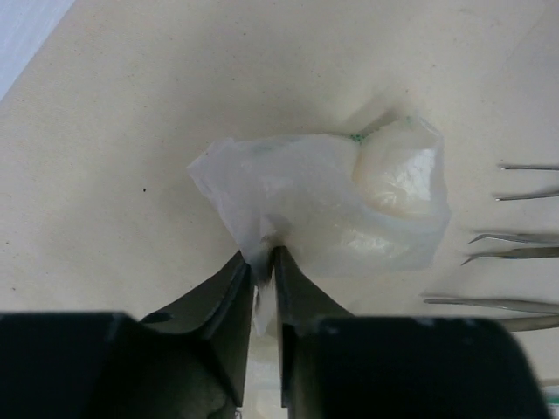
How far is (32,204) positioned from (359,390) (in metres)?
0.189

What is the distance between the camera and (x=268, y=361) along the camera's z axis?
21.1 centimetres

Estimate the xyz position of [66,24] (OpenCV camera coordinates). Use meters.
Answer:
(-0.087, -0.079, 0.141)

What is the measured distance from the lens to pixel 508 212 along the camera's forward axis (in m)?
0.183

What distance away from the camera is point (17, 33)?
0.141 meters

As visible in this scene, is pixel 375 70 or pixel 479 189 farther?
pixel 479 189

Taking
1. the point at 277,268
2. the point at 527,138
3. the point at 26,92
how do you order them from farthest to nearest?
1. the point at 527,138
2. the point at 26,92
3. the point at 277,268

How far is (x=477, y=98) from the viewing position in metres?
0.161

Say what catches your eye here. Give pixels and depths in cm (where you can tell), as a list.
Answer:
- tan cloth wrap (106, 175): 16.4 cm
- clear gauze bag (332, 206)

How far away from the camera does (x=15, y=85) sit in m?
0.148

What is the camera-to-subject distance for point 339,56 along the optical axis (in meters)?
0.151

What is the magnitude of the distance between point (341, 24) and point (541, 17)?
0.293ft

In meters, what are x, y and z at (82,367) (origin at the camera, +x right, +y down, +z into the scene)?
(-0.017, 0.014, 0.030)

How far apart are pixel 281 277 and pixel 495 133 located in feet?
0.447

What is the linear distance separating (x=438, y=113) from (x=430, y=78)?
0.017 metres

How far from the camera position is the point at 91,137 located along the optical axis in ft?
0.516

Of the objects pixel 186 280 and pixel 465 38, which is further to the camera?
pixel 186 280

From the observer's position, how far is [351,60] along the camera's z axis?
152 millimetres
